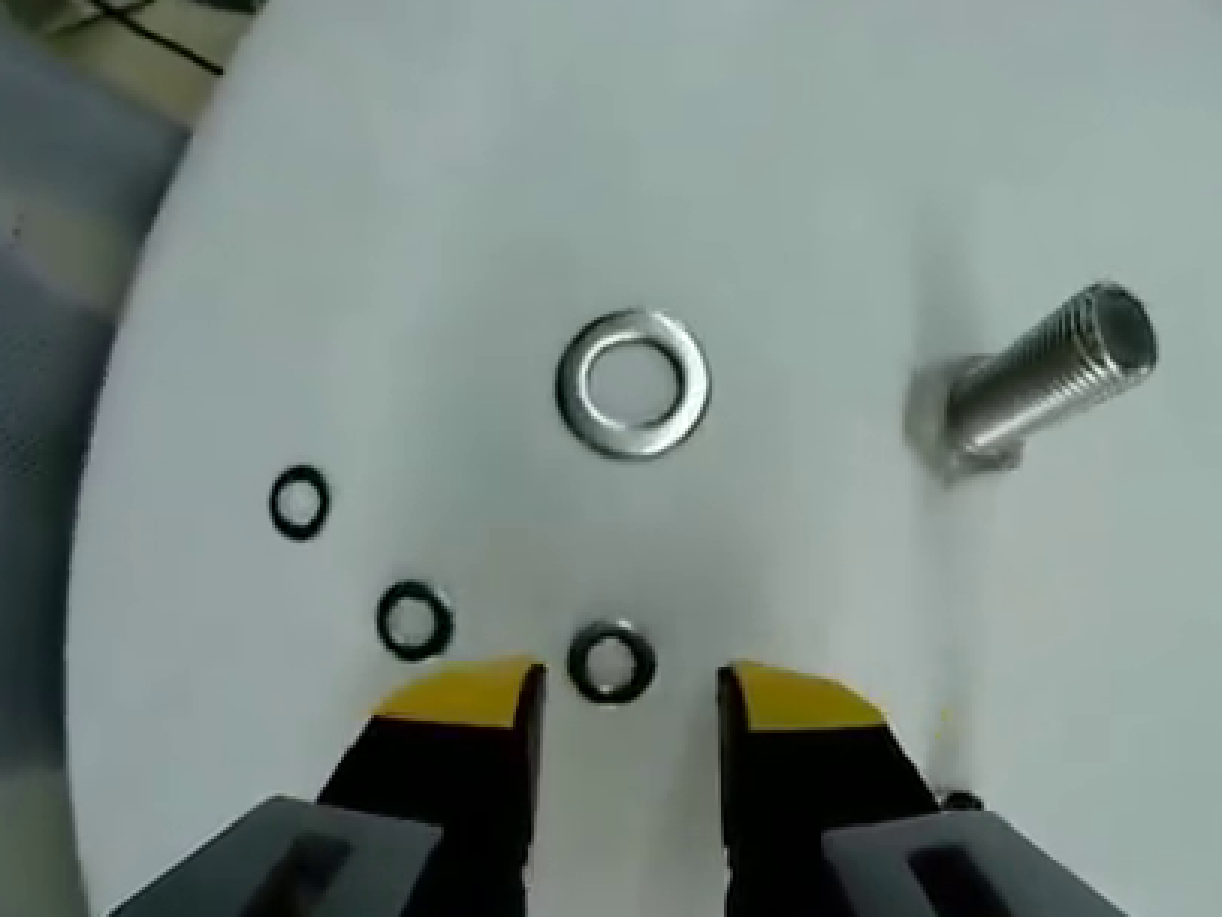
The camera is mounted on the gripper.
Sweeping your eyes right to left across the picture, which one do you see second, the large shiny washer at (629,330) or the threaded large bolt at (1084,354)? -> the large shiny washer
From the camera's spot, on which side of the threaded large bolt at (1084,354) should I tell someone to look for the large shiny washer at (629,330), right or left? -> left
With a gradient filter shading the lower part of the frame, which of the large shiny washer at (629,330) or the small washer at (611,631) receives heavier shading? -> the small washer
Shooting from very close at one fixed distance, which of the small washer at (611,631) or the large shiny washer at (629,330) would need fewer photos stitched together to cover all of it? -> the small washer
